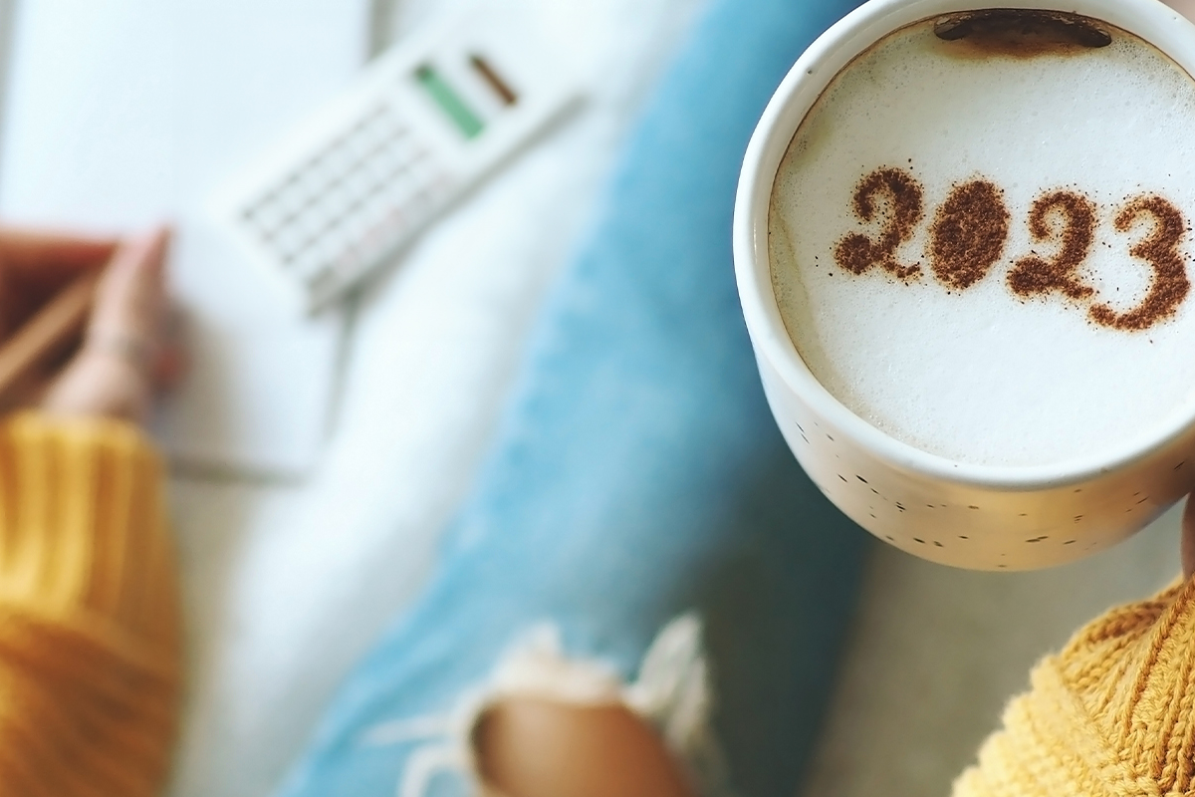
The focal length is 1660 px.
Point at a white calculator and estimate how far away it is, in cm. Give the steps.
Location: (389, 154)
Opposite edges: (248, 253), (536, 50)
Size in the image = √((536 − 248)² + (253 − 50)²) = 352 px
True size ≈ 10.9 cm
Depth = focal length × true size ÷ size in the image = 1660 × 10.9 ÷ 352 = 51.4 cm
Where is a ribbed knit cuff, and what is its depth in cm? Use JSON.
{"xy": [44, 515], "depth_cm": 48.2}
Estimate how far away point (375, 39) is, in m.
0.526
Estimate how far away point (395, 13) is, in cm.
52.7
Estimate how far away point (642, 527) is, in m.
0.415
